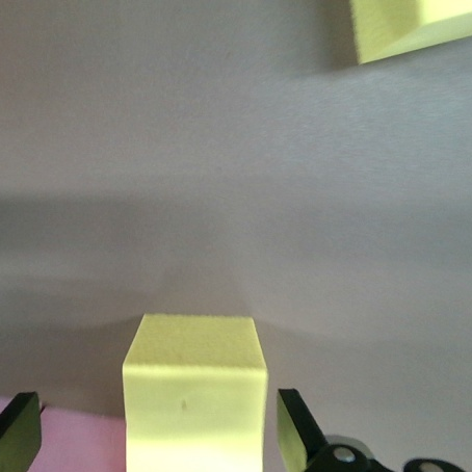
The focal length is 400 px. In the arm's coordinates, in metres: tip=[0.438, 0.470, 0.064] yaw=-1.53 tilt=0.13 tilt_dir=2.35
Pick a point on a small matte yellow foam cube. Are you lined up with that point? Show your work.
Small matte yellow foam cube: pixel (195, 376)
Where the gripper would land: (159, 396)
Error right in the picture ~ 0.014 m
Error up in the picture ~ 0.008 m
Picture right, in the arm's axes = (cos(yaw), sin(yaw)) = (cos(-1.53), sin(-1.53)) = (0.041, -0.999)
Picture up, in the arm's axes = (-sin(yaw), cos(yaw)) = (0.999, 0.041)
Move = error right * picture right + error up * picture up = 0.014 * (0.041, -0.999) + 0.008 * (0.999, 0.041) = (0.009, -0.014) m
Goal = tip + move = (0.438, 0.470) + (0.009, -0.014) = (0.447, 0.456) m
Distance to move = sqrt(0.009**2 + (-0.014)**2) = 0.017 m
Lined up (within 0.02 m)? 0.017 < 0.02, so yes
